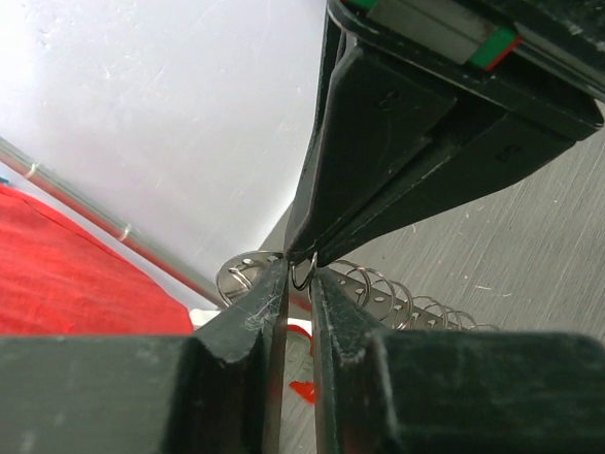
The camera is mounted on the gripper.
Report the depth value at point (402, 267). 20.2 inches
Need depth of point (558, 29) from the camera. 2.4 inches
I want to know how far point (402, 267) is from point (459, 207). 4.1 inches
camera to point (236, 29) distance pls 27.4 inches
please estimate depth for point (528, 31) 2.4 inches
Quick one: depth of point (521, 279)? 16.0 inches
